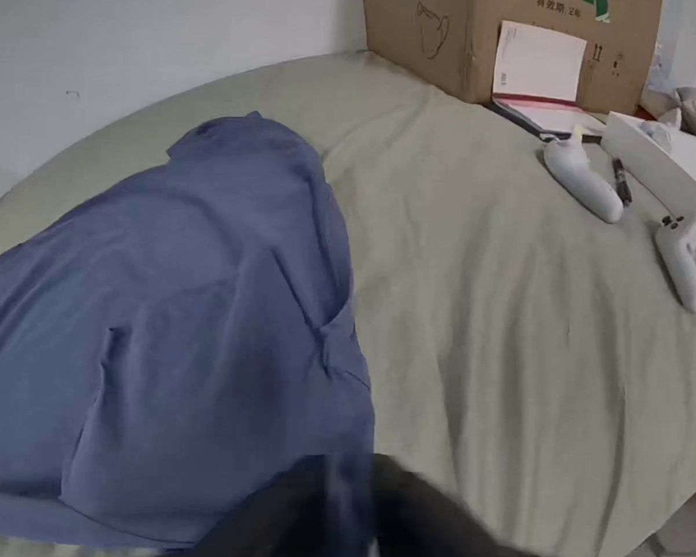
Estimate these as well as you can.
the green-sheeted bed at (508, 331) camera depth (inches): 8.2
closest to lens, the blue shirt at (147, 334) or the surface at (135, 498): surface at (135, 498)
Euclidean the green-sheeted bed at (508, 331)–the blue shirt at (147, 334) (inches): 9.9
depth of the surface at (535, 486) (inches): 5.5
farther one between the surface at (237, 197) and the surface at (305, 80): surface at (305, 80)
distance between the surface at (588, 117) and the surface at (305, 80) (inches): 22.9
